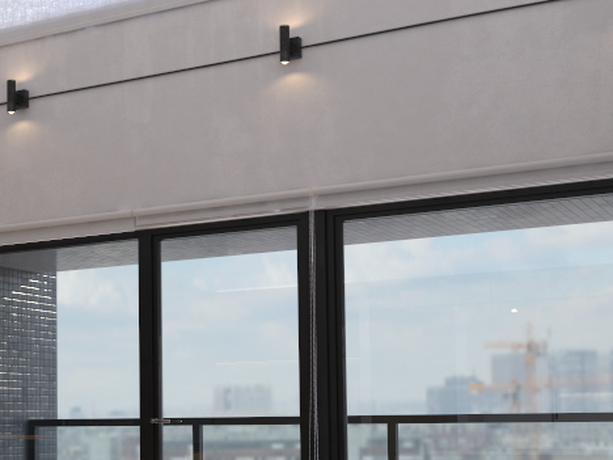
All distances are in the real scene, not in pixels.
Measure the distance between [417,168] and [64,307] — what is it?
2.17 metres

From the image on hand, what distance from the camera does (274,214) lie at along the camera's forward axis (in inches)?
235

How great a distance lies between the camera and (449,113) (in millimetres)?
5643

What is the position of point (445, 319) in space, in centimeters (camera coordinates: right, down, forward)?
(65, 43, 559)

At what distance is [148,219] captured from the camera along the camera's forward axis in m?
6.23

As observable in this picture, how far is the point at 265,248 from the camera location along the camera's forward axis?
19.8 ft

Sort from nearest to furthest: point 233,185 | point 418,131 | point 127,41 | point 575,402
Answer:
point 575,402 → point 418,131 → point 233,185 → point 127,41

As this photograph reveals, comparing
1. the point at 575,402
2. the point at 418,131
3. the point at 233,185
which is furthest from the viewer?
the point at 233,185

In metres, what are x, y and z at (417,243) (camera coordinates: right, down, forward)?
(0.53, 0.07, 5.70)

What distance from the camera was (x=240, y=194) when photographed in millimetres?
6035

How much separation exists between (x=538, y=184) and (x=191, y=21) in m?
2.08

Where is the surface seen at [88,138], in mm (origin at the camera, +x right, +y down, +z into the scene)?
(-1215, -513, 6476)

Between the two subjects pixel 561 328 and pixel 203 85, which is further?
pixel 203 85

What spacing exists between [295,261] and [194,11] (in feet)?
4.81

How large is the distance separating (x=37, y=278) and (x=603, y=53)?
3236mm

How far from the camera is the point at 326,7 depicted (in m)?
5.99

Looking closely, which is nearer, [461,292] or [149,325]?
[461,292]

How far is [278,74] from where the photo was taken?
6045 millimetres

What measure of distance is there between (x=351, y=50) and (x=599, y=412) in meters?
2.09

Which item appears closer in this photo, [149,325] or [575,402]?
[575,402]

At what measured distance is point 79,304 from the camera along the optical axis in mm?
6436

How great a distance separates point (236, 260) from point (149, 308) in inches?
22.1

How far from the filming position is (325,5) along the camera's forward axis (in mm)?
5988
